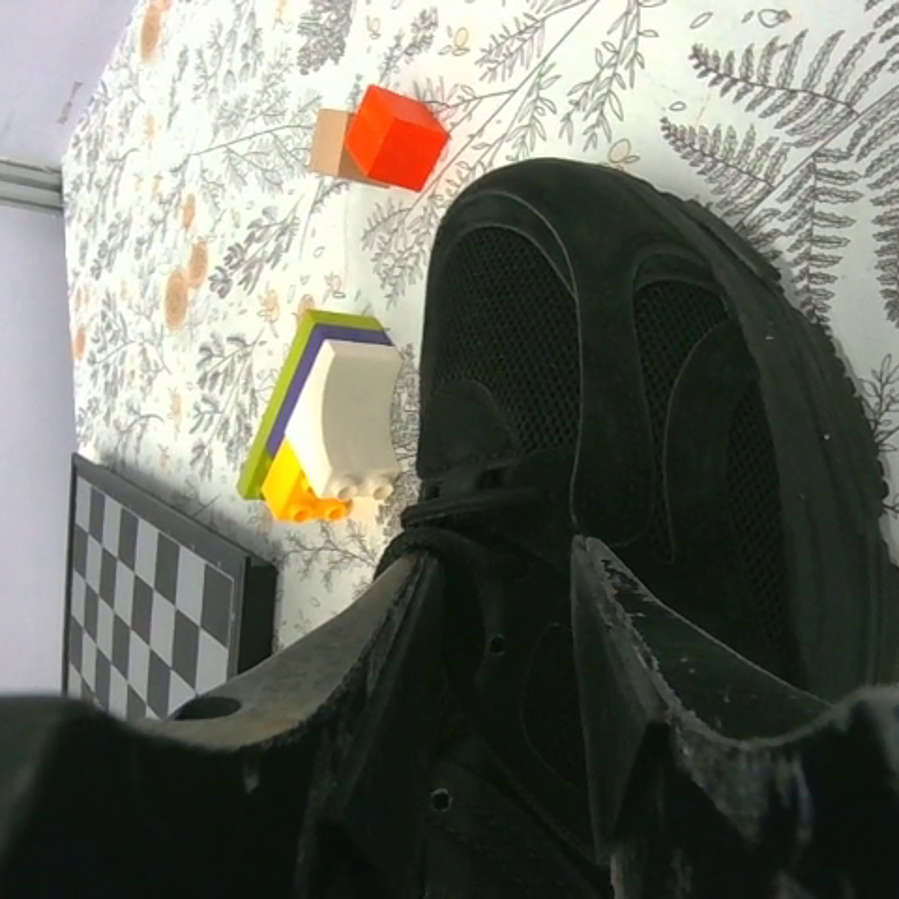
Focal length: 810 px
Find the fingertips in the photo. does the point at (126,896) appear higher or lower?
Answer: lower
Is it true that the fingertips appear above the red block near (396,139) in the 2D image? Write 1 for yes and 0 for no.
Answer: 0
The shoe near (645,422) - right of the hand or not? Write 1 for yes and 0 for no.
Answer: 1
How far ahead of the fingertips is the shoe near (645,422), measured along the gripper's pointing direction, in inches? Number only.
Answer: 1.2
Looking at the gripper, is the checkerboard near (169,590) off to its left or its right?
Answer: left
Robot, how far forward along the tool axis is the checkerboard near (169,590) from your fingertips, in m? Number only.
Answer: 0.153
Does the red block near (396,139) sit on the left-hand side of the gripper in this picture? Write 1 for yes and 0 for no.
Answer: 1
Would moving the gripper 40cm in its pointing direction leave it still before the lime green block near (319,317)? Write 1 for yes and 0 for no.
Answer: 0
